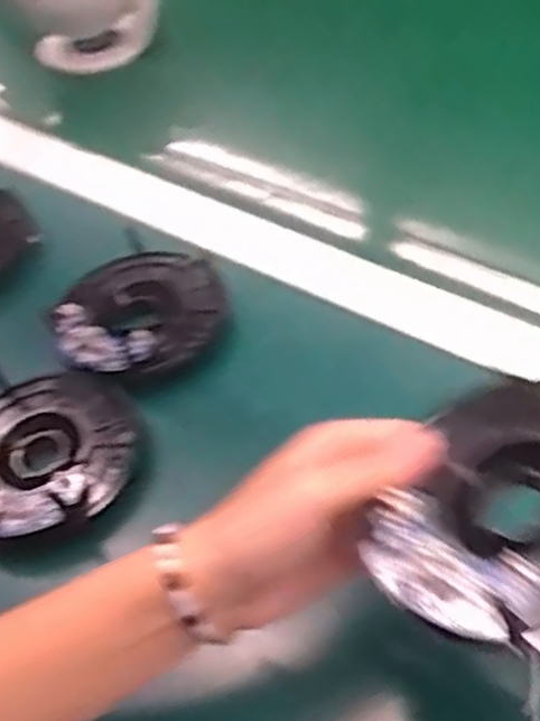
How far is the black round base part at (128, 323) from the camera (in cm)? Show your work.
Edges: (49, 316), (229, 316)
Actual size ≈ 10.7 cm
Size in the image = 229 - 49 = 180 px
Focal length ≈ 830 px
Distance = focal length × actual size / size in the image = 830 × 10.7 / 180 = 49.3 cm
